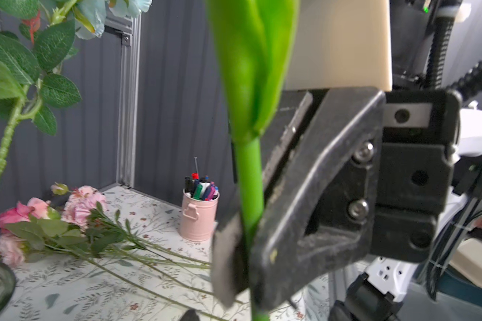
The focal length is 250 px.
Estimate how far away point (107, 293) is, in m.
0.461
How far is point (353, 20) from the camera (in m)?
0.089
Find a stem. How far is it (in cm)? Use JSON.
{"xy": [1, 160], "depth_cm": 22.1}
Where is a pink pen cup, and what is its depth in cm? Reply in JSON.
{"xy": [196, 229], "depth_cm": 64.1}
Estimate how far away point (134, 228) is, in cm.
64.2
